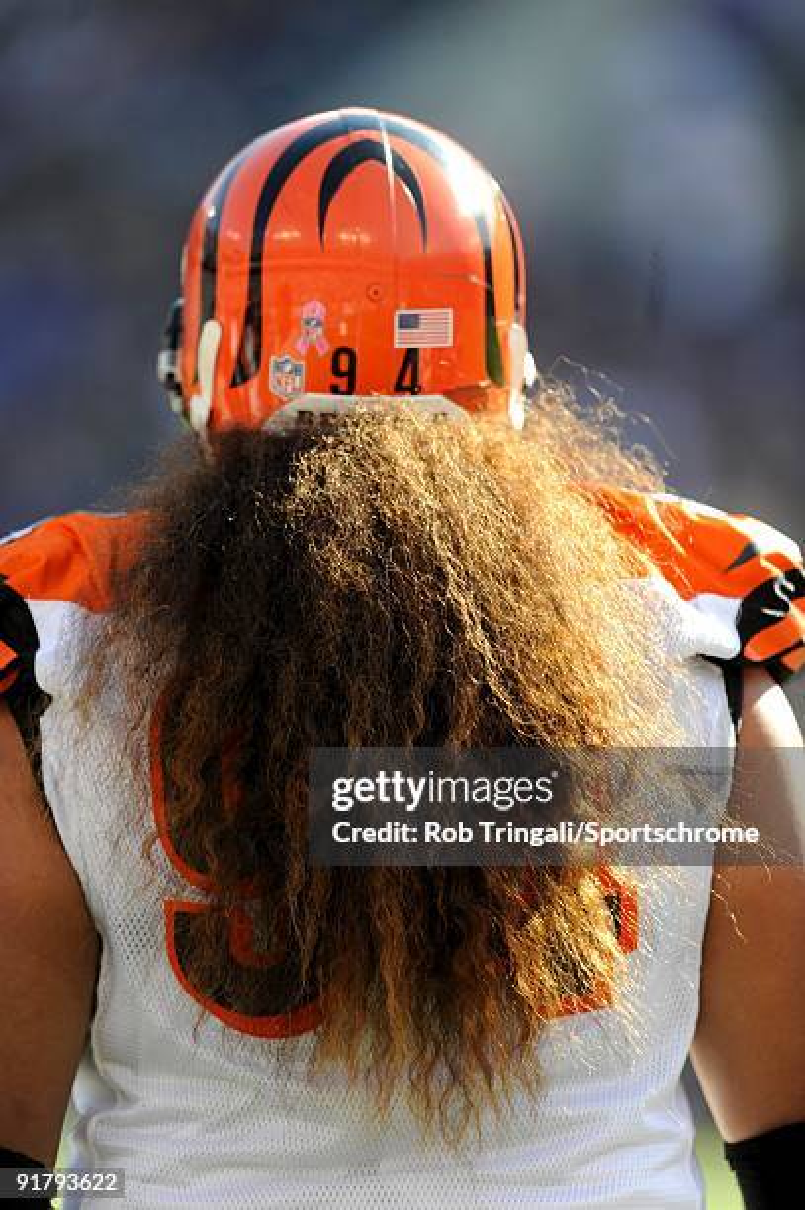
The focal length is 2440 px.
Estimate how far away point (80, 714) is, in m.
1.361
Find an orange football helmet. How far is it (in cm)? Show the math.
Pixel: (349, 279)
Edge pixels: (171, 315), (519, 244)
Size in the image = sqrt((519 - 171)^2 + (315 - 244)^2) = 355 px
Real size ≈ 23.5 cm
Depth = focal length * real size / size in the image = 2440 * 23.5 / 355 = 161.5 cm
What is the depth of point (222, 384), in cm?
163.8
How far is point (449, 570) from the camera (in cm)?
135.2
